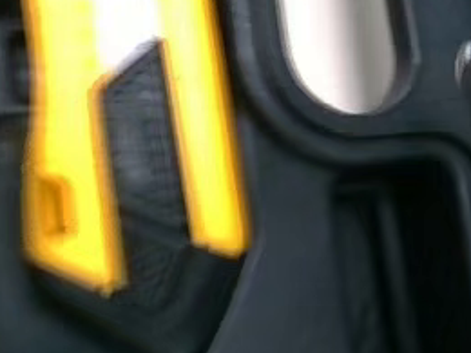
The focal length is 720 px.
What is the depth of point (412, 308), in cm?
14.4
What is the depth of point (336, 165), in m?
0.140
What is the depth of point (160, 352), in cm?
12.4
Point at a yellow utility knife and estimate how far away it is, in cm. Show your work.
Location: (133, 180)
Endpoints: (27, 19), (215, 13)
Size in the image = sqrt((215 - 27)^2 + (19 - 13)^2) = 188 px
Physical size: about 3.7 cm
Distance from the camera = focal length * physical size / size in the image = 720 * 3.7 / 188 = 14.2 cm
